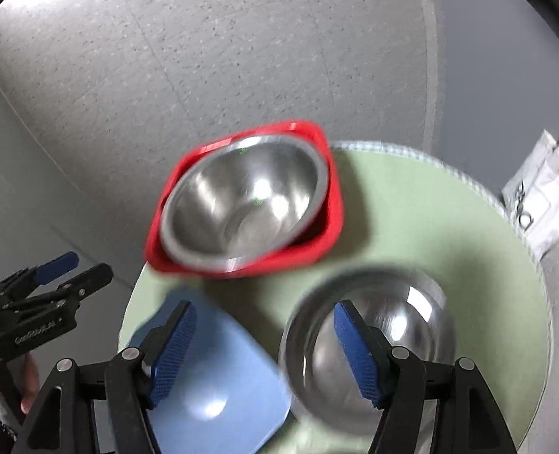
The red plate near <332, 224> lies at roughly 8.4 in from the camera.
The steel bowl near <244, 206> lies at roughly 13.8 in from the camera.
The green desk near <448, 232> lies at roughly 10.1 in from the camera.
